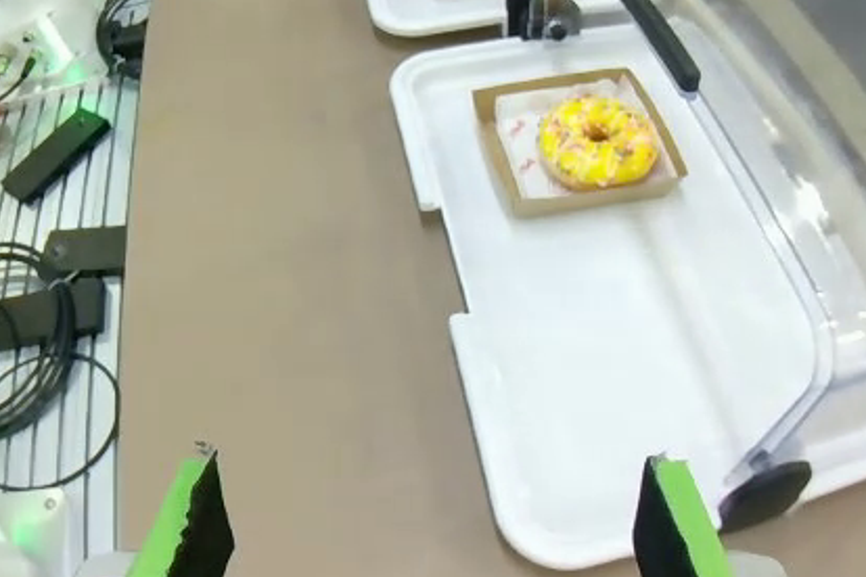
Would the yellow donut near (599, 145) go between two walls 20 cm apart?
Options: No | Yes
Yes

